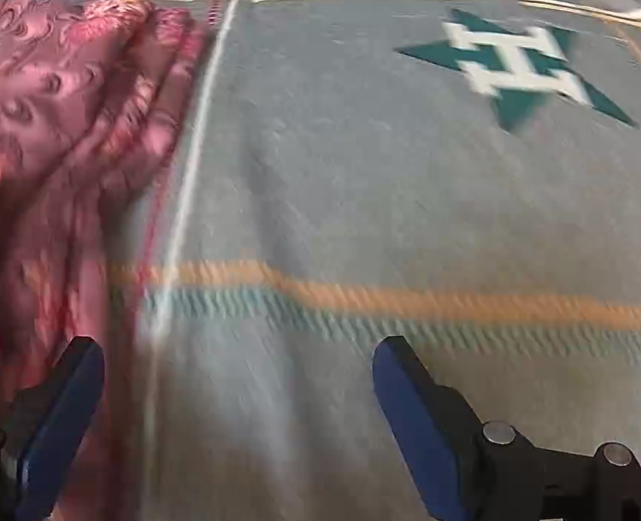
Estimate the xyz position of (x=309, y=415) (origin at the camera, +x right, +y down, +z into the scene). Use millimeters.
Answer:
(-2, 43, 121)

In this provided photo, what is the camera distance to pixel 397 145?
0.558 ft

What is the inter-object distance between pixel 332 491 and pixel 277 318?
0.054 metres

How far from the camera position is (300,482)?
11.2cm

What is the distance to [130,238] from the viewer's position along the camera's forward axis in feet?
0.505

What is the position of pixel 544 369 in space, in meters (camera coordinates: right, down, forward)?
(0.067, 0.032, 0.120)

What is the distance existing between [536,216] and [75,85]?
0.184 m

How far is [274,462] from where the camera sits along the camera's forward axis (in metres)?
0.115

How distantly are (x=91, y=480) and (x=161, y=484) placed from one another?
20mm

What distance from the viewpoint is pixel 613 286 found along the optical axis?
0.424 ft

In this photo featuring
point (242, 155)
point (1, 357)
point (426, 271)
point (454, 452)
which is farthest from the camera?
point (242, 155)

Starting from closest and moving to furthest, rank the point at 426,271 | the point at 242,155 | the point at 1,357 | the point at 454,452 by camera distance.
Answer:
the point at 454,452, the point at 1,357, the point at 426,271, the point at 242,155

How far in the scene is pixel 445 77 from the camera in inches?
7.55

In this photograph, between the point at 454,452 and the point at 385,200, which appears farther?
the point at 385,200

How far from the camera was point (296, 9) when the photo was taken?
24.5cm

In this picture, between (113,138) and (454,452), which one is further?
(113,138)

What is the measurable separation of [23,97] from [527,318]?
0.200 metres

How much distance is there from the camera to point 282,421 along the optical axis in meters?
0.120

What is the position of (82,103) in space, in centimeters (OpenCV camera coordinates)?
(-9.3, -6.2, 15.4)

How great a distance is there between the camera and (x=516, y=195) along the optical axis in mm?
152

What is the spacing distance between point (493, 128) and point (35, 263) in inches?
6.96

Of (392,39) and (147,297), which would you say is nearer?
(147,297)

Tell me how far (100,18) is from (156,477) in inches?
8.03
